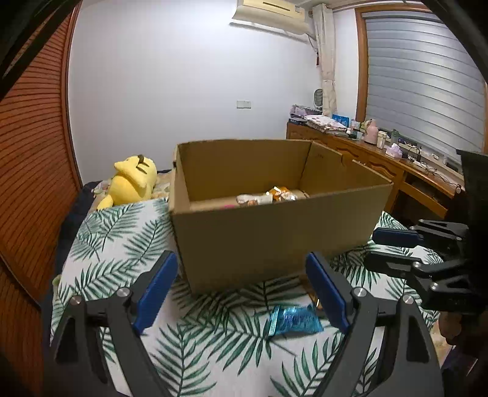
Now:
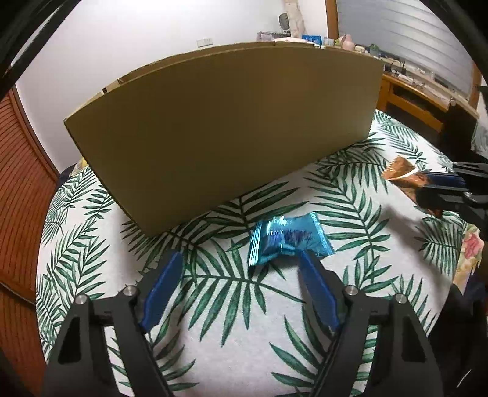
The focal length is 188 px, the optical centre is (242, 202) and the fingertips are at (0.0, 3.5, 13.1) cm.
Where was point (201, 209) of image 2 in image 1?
[236, 283]
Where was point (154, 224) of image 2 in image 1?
[201, 286]
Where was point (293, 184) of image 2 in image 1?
[302, 278]
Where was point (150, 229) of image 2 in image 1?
[196, 289]
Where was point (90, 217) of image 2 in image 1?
[132, 258]
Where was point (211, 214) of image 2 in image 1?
[242, 290]
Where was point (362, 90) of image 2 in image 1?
[368, 207]
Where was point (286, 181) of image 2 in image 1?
[298, 275]
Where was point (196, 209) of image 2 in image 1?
[233, 283]
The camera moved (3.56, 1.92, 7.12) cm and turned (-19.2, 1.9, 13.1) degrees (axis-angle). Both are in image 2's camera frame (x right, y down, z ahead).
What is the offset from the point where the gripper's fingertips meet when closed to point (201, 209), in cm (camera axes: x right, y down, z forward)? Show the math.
Match in image 1: (236, 283)
Lens distortion: small
With the camera's turn undone = (236, 283) rotated by (19.2, -1.9, -13.1) degrees = (241, 216)
Parallax in x = 241 - 201 = 40 px
Pixels from centre = 241 - 242 = -1 px
Depth = (focal length · move right - pixels from centre · move ahead) / parallax = (188 · 3.56 - (-1) · 7.12) / 40 = (669.28 - (-7.12)) / 40 = 676.4 / 40 = 16.9 cm
Right of the camera = (x - centre x) · depth / focal length = (201 - 242) · 16.9 / 188 = -3.7 cm
Down from the camera = (y - centre y) · depth / focal length = (209 - 202) · 16.9 / 188 = 0.6 cm
From the fingertips = (right, down, depth) - fingertips = (-3.7, 0.6, 16.9) - (0.0, 3.5, 13.1) = (-3.7, -2.9, 3.8) cm
Between the fingers? no
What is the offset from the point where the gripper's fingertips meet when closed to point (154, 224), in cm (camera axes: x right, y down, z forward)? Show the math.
Match in image 1: (201, 286)
Lens distortion: too large to triangulate
Depth by eye ≈ 14.4 cm
Right of the camera ≈ -7.4 cm
Down from the camera ≈ 1.8 cm
From the fingertips = (right, down, depth) - fingertips = (-7.4, 1.8, 14.4) - (0.0, 3.5, 13.1) = (-7.4, -1.7, 1.3) cm
Between the fingers? no
